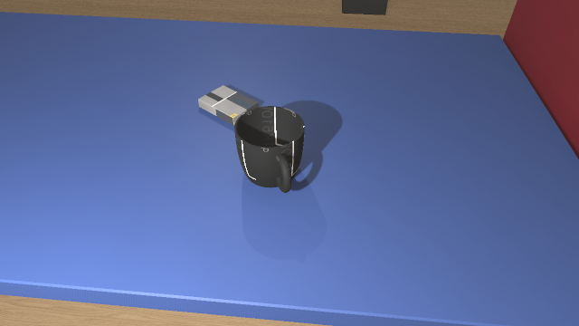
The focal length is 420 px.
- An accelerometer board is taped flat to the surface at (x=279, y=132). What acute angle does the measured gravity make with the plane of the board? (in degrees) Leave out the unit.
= 6
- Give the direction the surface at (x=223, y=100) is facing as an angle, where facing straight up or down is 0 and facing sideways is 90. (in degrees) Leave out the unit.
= 0
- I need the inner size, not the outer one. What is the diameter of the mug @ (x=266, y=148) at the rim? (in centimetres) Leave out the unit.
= 8.0
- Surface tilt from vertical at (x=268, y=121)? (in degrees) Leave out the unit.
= 2
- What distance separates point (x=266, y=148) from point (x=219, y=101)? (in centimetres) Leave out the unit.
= 20.2
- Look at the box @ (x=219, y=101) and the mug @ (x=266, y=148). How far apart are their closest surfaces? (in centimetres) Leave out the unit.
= 7.1
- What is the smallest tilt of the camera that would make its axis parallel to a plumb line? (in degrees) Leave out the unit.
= 48
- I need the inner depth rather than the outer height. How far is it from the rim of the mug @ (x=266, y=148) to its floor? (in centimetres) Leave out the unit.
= 6.8
